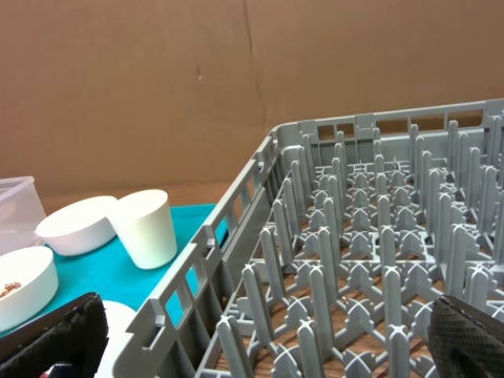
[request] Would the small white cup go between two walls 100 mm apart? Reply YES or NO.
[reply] YES
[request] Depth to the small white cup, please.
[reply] around 395 mm
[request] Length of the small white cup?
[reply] around 102 mm
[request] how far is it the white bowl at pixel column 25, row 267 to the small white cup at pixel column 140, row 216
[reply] around 192 mm
